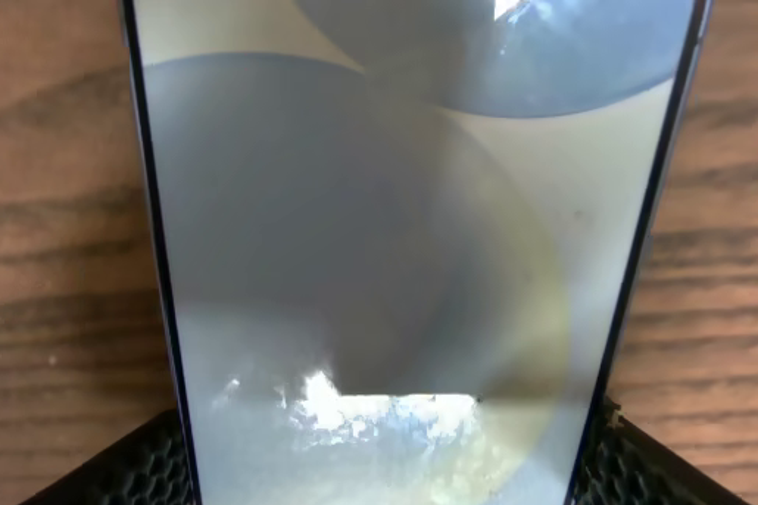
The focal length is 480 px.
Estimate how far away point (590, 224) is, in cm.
7.5
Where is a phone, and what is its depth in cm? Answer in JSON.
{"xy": [405, 149], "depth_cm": 7.0}
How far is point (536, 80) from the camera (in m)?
0.067
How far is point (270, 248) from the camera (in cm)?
7.6
